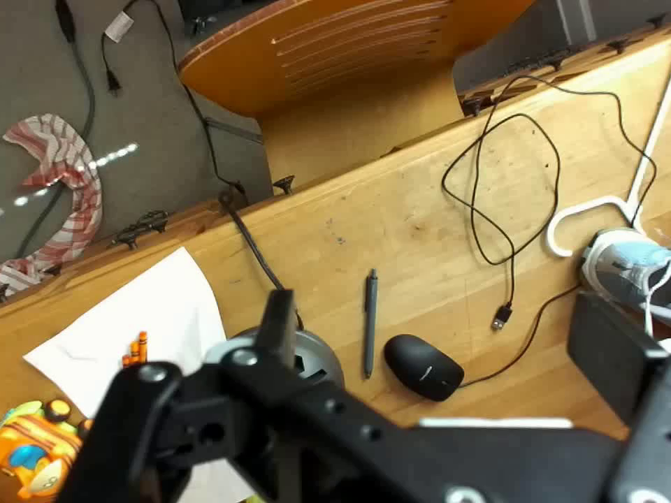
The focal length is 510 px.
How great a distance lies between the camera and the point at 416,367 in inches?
23.91

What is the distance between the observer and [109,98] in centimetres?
120.4

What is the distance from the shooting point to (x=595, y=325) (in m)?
0.144

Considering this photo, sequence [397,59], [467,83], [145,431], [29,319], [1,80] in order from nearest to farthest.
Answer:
[145,431] < [29,319] < [397,59] < [1,80] < [467,83]

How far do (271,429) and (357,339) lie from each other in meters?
0.530

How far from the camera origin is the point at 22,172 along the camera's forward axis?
3.989ft

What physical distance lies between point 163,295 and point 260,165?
0.735 m

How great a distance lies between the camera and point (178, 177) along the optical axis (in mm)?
1249

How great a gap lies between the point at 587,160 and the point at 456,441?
0.597 meters

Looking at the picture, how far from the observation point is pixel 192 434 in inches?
4.39

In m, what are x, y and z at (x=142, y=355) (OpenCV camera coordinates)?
(-0.219, 0.118, 0.581)

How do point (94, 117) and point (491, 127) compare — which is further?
point (94, 117)

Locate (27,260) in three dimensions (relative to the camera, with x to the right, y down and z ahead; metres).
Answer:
(-0.744, 0.023, 1.238)

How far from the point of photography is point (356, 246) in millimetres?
596

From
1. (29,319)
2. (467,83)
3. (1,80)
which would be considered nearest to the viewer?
(29,319)

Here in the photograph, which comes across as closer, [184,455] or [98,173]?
[184,455]

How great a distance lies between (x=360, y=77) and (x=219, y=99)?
9.98 inches

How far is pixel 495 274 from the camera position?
24.54 inches

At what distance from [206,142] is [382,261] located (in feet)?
2.581

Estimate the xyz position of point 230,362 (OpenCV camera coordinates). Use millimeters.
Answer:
(-23, 25, 113)

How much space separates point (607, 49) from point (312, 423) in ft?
2.376

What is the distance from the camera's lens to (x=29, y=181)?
1210 millimetres

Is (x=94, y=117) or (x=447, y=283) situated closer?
(x=447, y=283)
